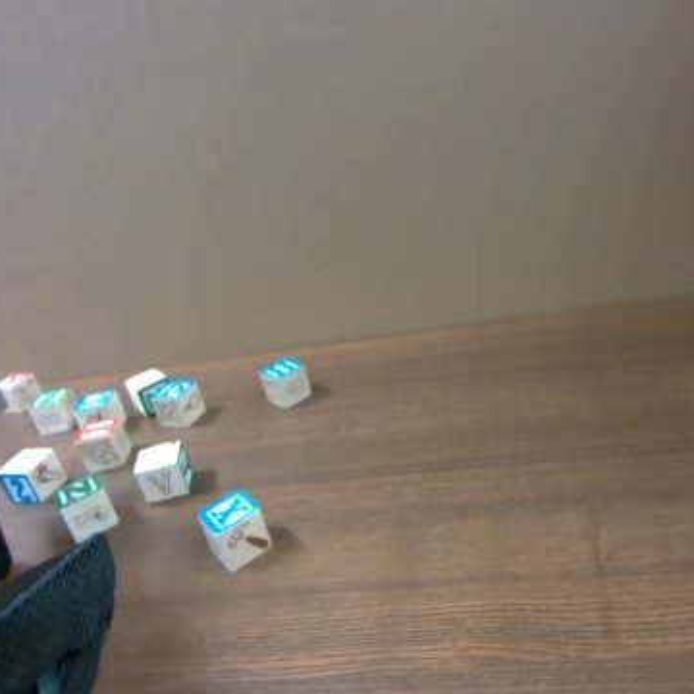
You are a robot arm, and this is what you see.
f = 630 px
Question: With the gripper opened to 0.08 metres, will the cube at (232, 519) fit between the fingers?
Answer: yes

